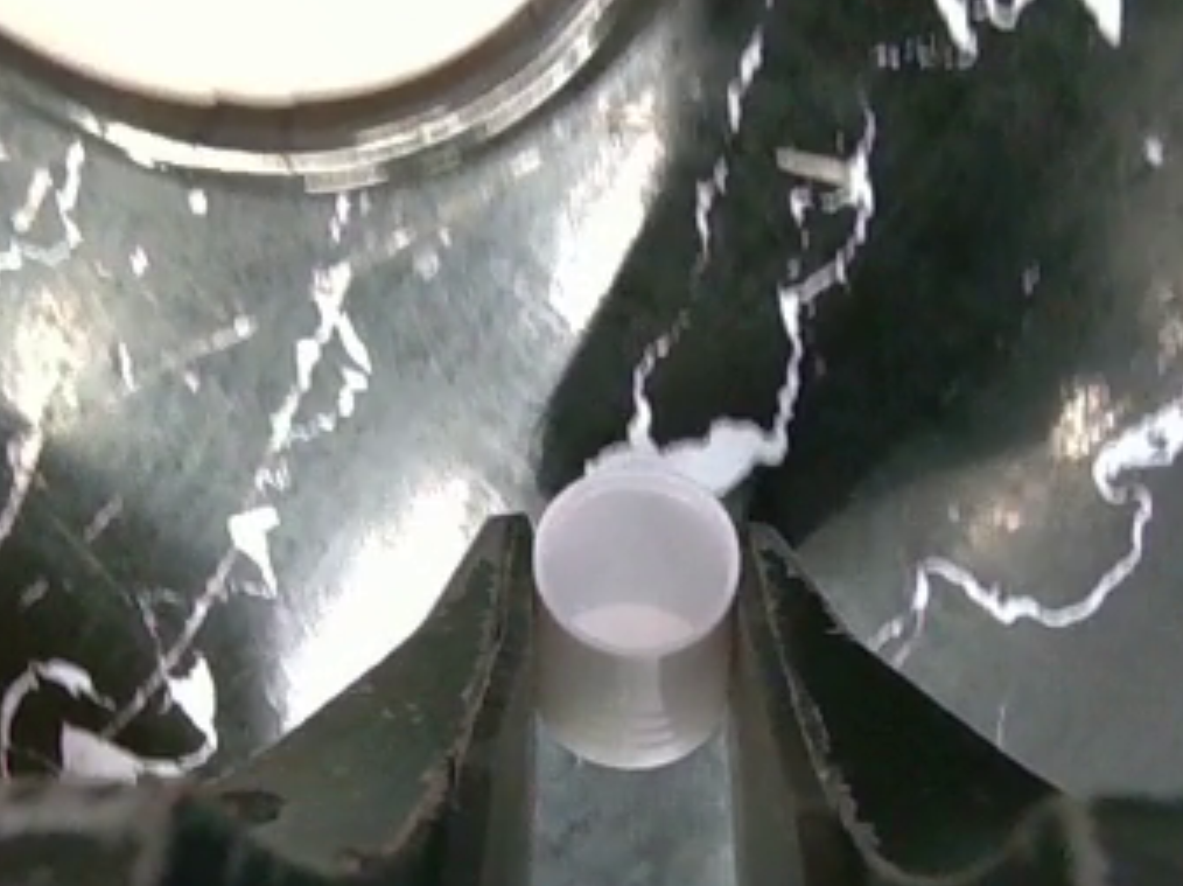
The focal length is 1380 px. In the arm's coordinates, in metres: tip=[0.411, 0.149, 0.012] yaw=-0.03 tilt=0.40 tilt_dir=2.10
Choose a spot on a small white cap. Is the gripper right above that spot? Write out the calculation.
Small white cap: pixel (635, 551)
Spot straight below the gripper: (638, 550)
Error right in the picture ~ 0.004 m
Error up in the picture ~ 0.012 m
Picture right, in the arm's axes = (cos(yaw), sin(yaw)) = (cos(-0.03), sin(-0.03)) = (1.000, -0.030)
Picture up, in the arm's axes = (-sin(yaw), cos(yaw)) = (0.030, 1.000)
Move = error right * picture right + error up * picture up = 0.004 * (1.000, -0.030) + 0.012 * (0.030, 1.000) = (0.004, 0.012) m
New position = tip + move = (0.411, 0.149) + (0.004, 0.012) = (0.415, 0.161) m
Distance to move = sqrt(0.004**2 + 0.012**2) = 0.013 m
Lined up (within 0.02 m)? 0.013 < 0.02, so yes
